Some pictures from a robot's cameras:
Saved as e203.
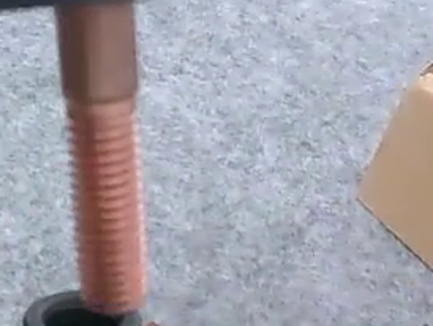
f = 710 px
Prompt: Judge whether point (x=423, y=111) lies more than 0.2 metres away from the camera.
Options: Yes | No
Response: Yes

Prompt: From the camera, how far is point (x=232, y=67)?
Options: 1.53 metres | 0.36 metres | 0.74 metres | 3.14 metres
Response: 0.36 metres

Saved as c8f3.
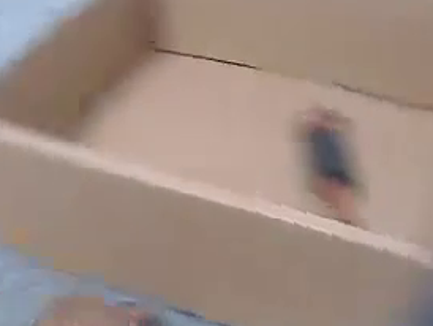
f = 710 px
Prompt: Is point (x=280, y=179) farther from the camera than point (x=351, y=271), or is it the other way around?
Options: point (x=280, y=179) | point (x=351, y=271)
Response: point (x=280, y=179)

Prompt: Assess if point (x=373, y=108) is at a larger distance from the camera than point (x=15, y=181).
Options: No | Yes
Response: Yes

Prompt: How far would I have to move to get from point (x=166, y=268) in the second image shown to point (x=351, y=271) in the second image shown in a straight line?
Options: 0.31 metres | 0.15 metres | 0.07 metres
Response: 0.07 metres

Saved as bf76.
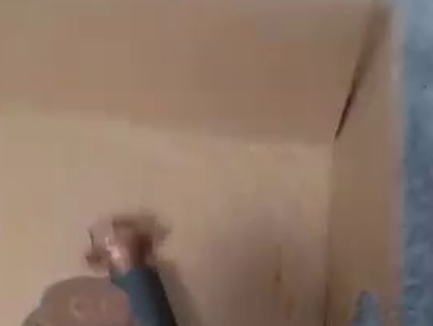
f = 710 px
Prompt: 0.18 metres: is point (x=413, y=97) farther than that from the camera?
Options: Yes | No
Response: Yes

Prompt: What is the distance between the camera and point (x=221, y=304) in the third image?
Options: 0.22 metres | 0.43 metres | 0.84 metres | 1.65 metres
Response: 0.22 metres

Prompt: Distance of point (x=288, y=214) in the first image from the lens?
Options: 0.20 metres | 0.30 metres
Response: 0.30 metres

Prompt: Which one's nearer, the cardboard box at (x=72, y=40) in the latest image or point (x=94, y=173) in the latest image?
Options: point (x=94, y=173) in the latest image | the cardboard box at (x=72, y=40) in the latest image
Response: the cardboard box at (x=72, y=40) in the latest image

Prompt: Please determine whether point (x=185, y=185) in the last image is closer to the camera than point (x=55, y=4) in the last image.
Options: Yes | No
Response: No

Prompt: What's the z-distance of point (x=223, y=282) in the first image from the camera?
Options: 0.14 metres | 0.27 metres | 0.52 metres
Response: 0.27 metres

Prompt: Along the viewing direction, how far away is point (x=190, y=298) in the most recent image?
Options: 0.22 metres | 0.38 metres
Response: 0.22 metres

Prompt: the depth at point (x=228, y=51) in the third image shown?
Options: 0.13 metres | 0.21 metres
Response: 0.21 metres

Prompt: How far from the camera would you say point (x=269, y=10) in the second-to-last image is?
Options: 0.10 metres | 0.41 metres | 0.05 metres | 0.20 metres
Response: 0.41 metres

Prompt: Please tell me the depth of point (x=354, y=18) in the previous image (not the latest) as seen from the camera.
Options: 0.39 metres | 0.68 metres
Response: 0.39 metres

